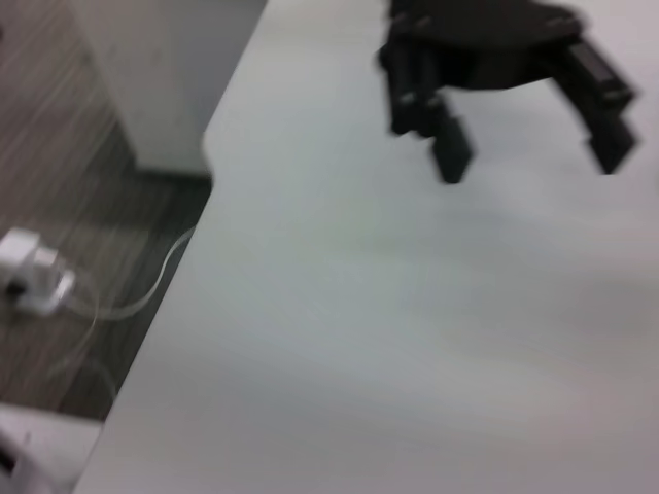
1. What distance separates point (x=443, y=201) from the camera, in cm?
40.3
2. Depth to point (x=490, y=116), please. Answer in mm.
458
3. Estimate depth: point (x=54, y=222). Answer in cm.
148.9
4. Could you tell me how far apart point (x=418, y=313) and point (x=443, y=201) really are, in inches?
3.6
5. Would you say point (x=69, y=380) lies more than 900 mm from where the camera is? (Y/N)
Y
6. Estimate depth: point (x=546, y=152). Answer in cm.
42.9
